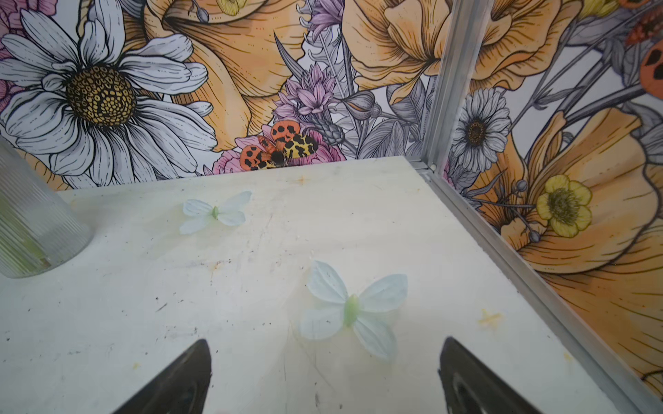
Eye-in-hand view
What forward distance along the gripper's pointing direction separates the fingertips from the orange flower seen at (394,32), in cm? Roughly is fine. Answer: approximately 38 cm
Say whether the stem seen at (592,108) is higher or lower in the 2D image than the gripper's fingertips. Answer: higher
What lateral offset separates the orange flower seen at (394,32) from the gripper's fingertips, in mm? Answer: right 105 mm
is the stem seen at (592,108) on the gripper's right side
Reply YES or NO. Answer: YES
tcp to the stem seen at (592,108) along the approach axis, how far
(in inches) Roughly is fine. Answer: approximately 7 in
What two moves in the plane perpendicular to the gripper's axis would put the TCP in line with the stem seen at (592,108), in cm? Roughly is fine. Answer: right 25 cm, up 8 cm
